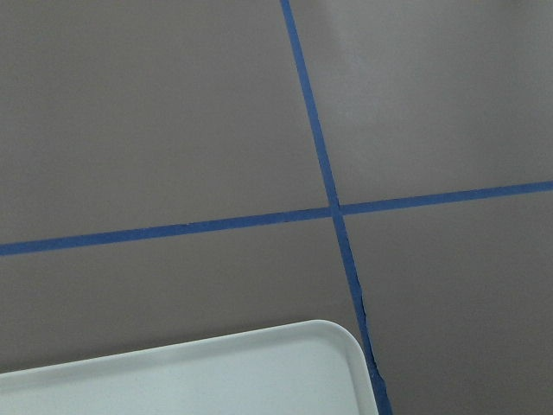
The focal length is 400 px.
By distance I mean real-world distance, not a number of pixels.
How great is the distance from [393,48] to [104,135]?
0.320m

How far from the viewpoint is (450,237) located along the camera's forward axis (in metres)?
0.367

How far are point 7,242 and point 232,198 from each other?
0.184 meters

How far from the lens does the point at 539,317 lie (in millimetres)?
347

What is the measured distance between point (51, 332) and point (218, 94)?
0.254m

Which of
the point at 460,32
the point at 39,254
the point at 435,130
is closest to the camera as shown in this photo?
the point at 39,254

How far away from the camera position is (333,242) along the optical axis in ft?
1.157

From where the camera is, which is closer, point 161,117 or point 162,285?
point 162,285

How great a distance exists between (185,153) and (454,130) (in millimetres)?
273

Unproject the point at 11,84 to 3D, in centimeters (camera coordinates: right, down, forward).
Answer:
(-25.0, -11.8, 37.7)

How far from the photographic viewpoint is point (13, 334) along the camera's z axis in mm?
295

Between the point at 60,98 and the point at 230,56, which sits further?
the point at 230,56

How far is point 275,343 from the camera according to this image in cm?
31.2

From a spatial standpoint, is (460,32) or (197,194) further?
(460,32)

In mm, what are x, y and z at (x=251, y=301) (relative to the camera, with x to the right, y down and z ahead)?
(-21, 74, 324)

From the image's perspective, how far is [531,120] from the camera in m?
0.433

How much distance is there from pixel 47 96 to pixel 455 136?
1.317ft

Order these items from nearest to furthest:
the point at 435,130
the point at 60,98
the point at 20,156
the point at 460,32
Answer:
the point at 20,156, the point at 60,98, the point at 435,130, the point at 460,32

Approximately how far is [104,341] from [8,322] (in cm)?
7.2

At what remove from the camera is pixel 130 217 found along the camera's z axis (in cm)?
34.0

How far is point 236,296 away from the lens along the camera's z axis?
1.064 ft

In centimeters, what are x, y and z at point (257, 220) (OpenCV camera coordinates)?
(-1.7, 0.9, 35.2)

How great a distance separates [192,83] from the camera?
0.401 meters
